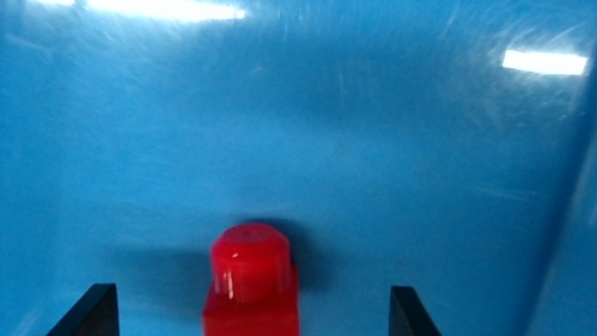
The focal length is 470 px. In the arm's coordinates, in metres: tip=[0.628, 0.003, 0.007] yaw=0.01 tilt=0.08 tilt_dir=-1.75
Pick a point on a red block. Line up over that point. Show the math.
Red block: pixel (251, 331)
Going straight down, the gripper lands at: (253, 314)
Gap right in the picture ~ 0.001 m
Gap up in the picture ~ 0.005 m (as if seen from straight overhead; perspective puts the point's pixel below the landing spot)
Picture right, in the arm's axes = (cos(yaw), sin(yaw)) = (cos(0.01), sin(0.01)) = (1.000, 0.010)
Picture up, in the arm's axes = (-sin(yaw), cos(yaw)) = (-0.010, 1.000)
Move = gap right * picture right + gap up * picture up = 0.001 * (1.000, 0.010) + 0.005 * (-0.010, 1.000) = (0.001, 0.005) m
Goal = tip + move = (0.628, 0.003) + (0.001, 0.005) = (0.629, 0.008) m
Length of the move = sqrt(0.001**2 + 0.005**2) = 0.005 m
Lined up already (within 0.02 m)? 0.005 < 0.02, so yes
